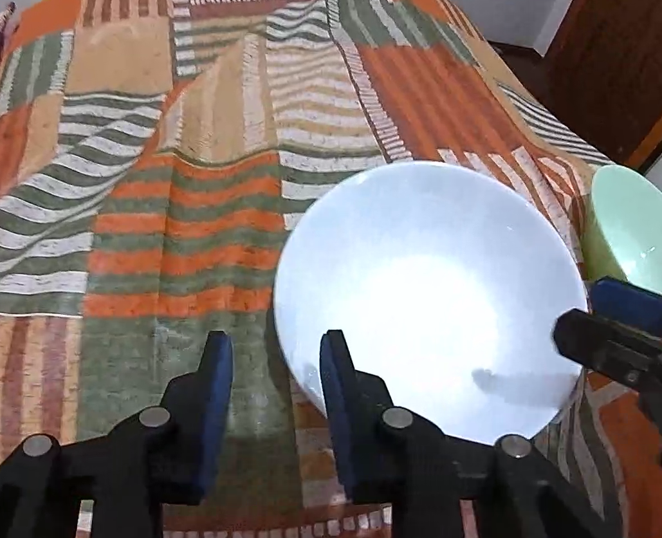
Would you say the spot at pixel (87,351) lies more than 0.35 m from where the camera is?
no
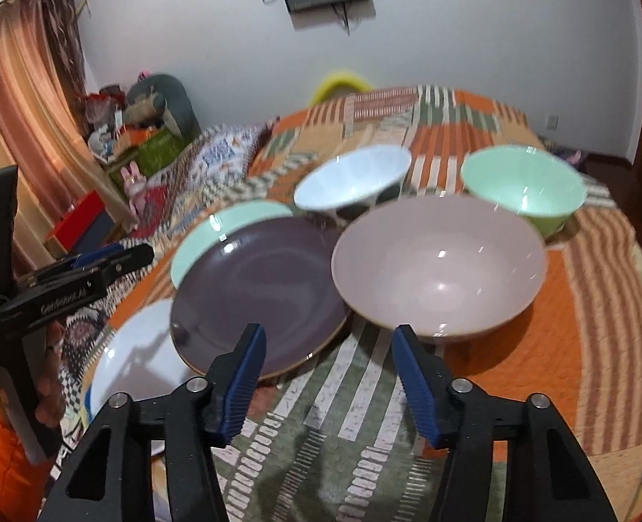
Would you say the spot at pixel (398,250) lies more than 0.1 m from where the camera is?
yes
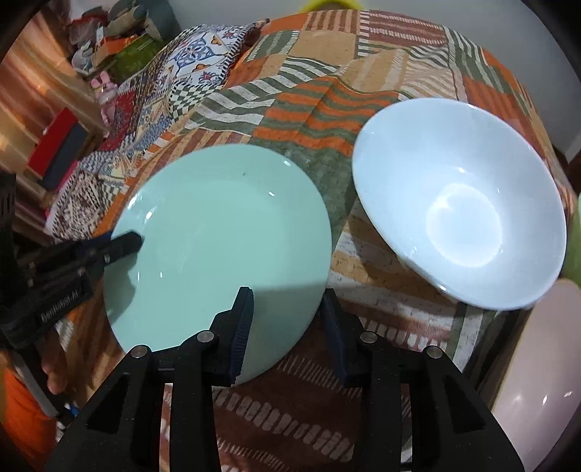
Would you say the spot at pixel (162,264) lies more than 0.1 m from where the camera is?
yes
